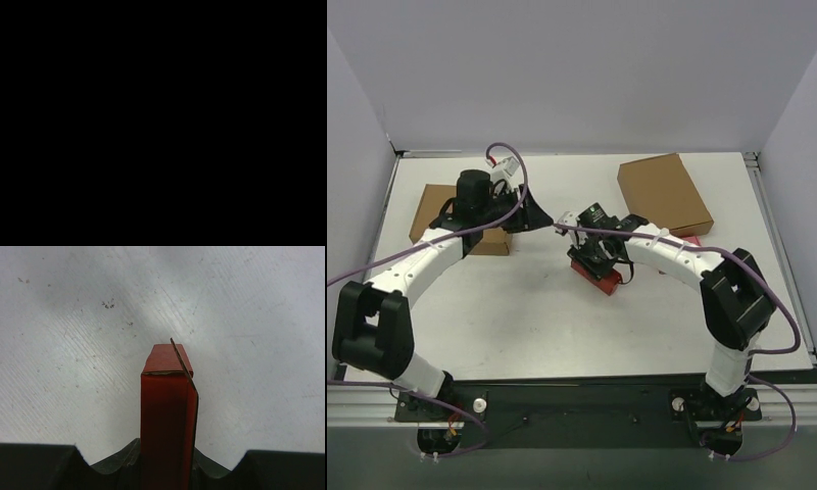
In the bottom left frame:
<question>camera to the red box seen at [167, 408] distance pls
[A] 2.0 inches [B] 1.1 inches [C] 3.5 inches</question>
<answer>C</answer>
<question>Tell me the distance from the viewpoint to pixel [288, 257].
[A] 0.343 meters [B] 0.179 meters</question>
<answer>B</answer>
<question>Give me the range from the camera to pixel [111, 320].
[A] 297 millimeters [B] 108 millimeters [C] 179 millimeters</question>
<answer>C</answer>
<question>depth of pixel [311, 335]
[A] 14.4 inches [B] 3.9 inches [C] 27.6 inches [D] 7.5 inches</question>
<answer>D</answer>
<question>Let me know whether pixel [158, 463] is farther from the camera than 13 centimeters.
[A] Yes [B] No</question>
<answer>B</answer>
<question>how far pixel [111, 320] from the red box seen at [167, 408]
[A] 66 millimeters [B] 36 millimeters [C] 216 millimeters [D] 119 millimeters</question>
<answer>D</answer>
